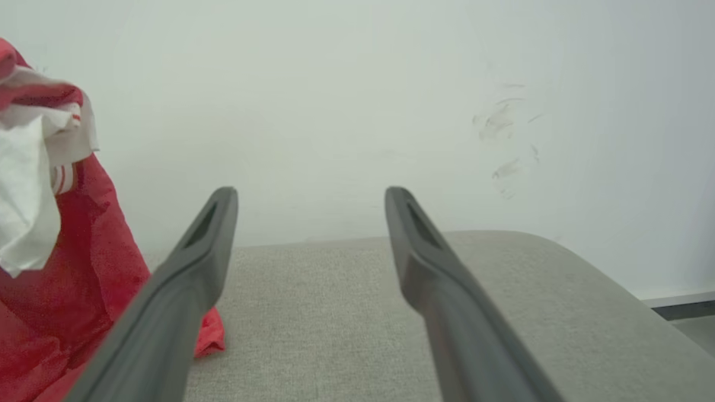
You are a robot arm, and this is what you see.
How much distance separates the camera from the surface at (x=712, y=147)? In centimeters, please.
72.6 centimeters
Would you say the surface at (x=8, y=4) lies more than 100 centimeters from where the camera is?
no
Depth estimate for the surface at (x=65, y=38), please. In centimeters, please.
49.7 centimeters
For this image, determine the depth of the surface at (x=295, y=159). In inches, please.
24.5 inches
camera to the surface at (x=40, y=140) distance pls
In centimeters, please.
15.2 centimeters
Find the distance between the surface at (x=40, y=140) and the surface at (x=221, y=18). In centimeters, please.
45.3 centimeters
